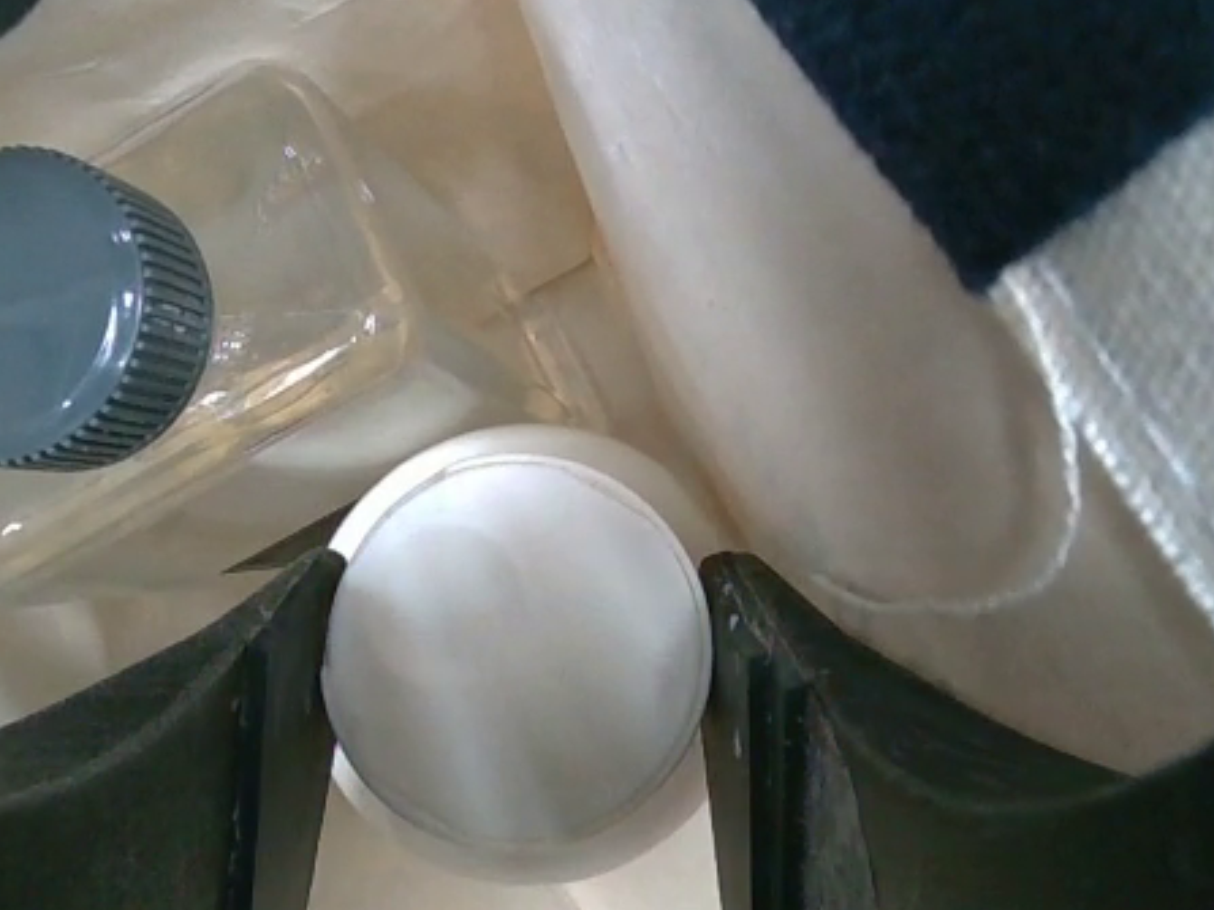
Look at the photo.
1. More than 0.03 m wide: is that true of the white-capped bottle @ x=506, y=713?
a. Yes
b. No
a
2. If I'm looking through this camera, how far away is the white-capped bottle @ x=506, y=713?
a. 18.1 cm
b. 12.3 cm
b
